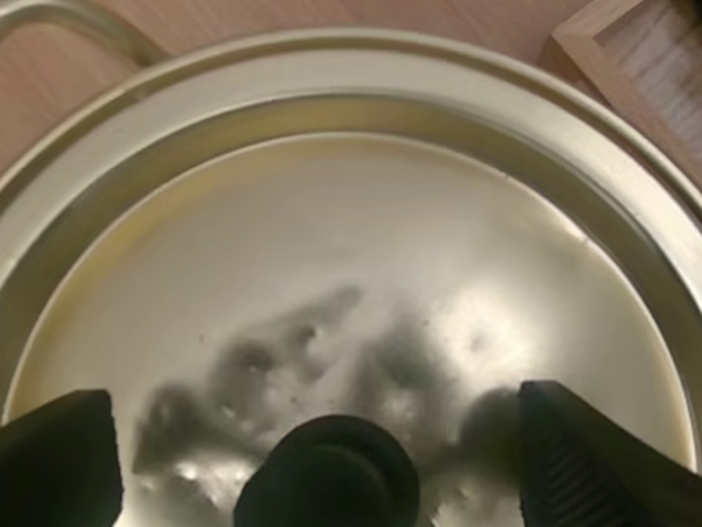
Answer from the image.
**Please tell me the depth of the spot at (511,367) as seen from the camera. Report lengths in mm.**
131 millimeters

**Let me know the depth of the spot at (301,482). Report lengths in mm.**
104 millimeters

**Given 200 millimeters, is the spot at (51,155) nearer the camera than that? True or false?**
true

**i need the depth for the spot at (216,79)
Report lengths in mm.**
138 millimeters

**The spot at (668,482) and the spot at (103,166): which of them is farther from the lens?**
the spot at (103,166)

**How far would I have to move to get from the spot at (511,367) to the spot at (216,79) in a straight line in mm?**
78 millimeters

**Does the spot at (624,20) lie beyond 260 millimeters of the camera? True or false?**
false

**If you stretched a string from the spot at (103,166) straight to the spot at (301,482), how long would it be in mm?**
74 millimeters

